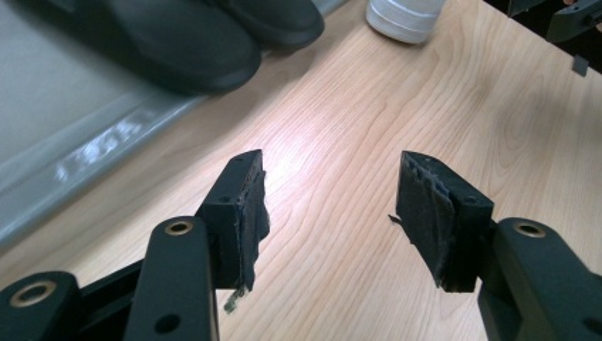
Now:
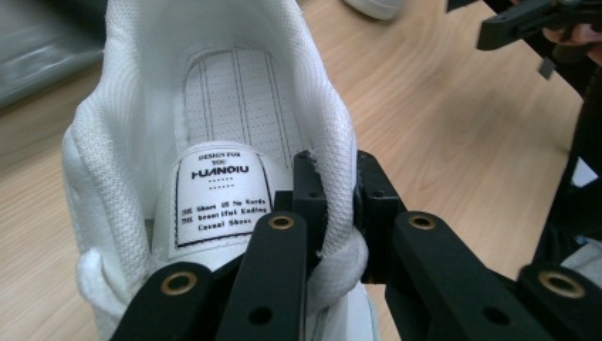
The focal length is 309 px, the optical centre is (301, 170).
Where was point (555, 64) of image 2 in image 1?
[587, 60]
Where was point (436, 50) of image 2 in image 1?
[471, 64]
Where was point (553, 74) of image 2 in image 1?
[588, 71]
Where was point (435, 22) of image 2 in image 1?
[463, 37]
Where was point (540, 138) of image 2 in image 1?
[593, 133]
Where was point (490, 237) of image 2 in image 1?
[570, 238]
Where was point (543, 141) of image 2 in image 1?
[596, 136]
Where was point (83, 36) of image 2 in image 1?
[167, 95]
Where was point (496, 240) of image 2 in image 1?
[576, 241]
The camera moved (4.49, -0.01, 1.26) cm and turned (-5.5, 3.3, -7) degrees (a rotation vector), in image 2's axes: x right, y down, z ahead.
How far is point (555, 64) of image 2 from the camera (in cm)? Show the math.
Match in image 1: (587, 60)
Lens distortion: small
Without the rotation = (587, 60) rotated by (5.5, -3.3, 7) degrees = (577, 67)
Shift in x = 577 − 555 = 22 px
Pixels from centre = 577 − 301 = 276 px
Depth = (focal length × move right − pixels from centre × move ahead) ÷ shift = (309 × 4.49 − 276 × 1.26) ÷ 22 = (1387.41 − 347.76) ÷ 22 = 1039.65 ÷ 22 = 47.3 cm
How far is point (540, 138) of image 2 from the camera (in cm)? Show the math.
Match in image 1: (593, 133)
Lens distortion: small
Without the rotation = (593, 133) rotated by (5.5, -3.3, 7) degrees = (568, 139)
Shift in x = 568 − 540 = 28 px
Pixels from centre = 568 − 301 = 267 px
Depth = (focal length × move right − pixels from centre × move ahead) ÷ shift = (309 × 4.49 − 267 × 1.26) ÷ 28 = (1387.41 − 336.42) ÷ 28 = 1050.99 ÷ 28 = 37.5 cm
